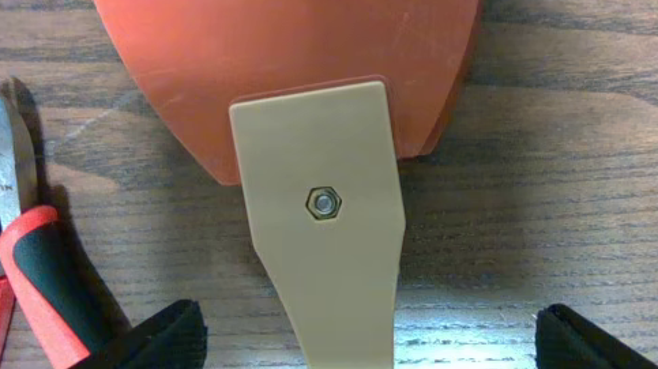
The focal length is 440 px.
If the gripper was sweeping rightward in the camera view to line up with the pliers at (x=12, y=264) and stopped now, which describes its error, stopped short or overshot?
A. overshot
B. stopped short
A
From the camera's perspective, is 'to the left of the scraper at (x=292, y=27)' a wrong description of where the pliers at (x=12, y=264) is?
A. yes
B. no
B
